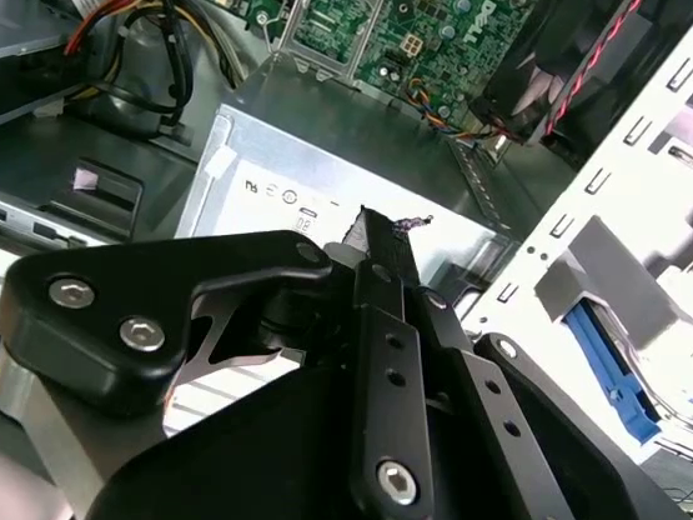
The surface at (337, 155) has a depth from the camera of 8 inches.
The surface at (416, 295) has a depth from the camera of 5 inches.
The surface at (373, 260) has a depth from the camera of 5 inches.
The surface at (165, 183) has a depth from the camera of 13 inches.
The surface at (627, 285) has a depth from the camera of 12 inches.
